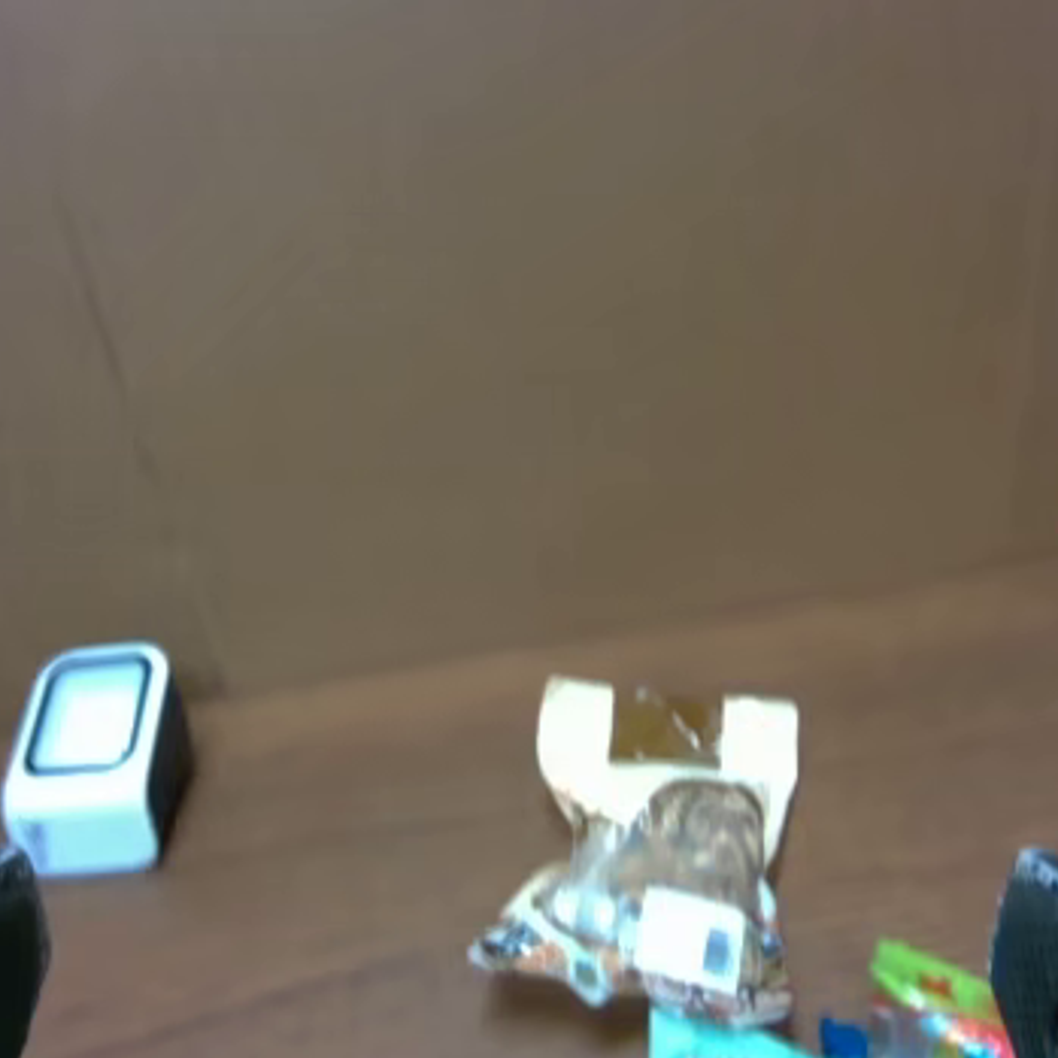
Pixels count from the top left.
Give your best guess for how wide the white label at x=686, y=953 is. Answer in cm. 5.0 cm
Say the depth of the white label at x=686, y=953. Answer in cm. 47.1 cm
